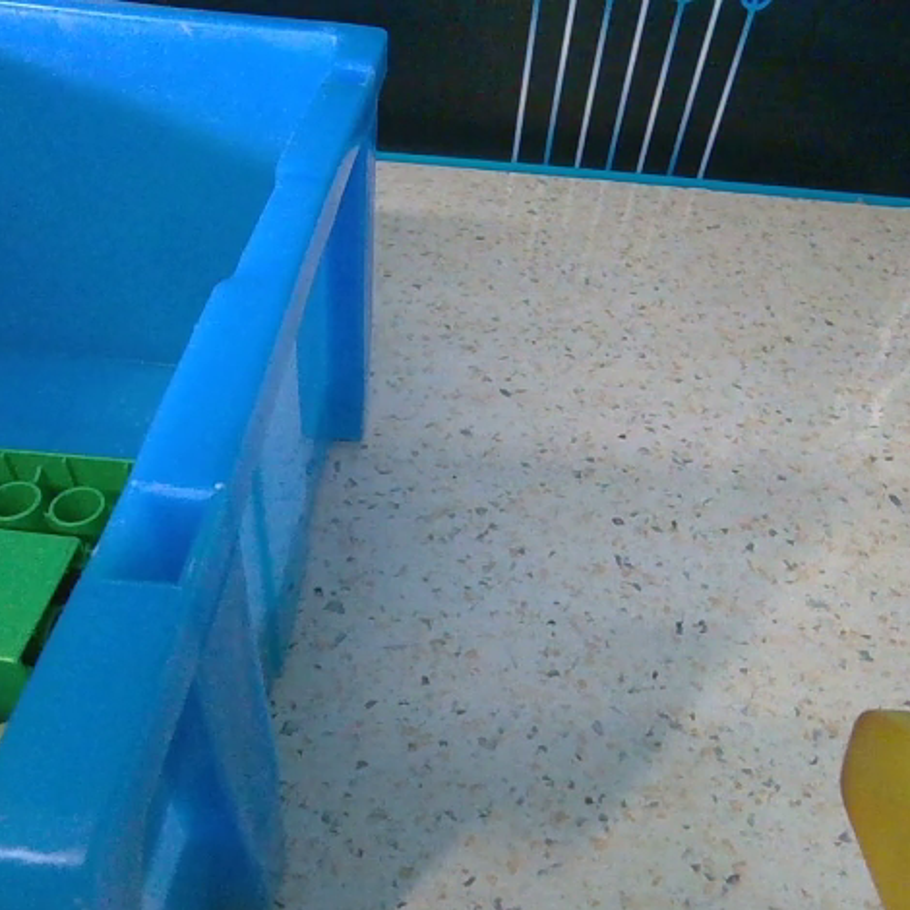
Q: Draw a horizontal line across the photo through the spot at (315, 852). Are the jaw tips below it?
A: No.
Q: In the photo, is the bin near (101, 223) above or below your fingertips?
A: The bin near (101, 223) appears above the fingertips in the photo.
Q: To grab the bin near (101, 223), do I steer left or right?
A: Easy: left.
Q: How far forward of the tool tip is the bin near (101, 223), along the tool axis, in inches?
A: 6 in along the approach axis.
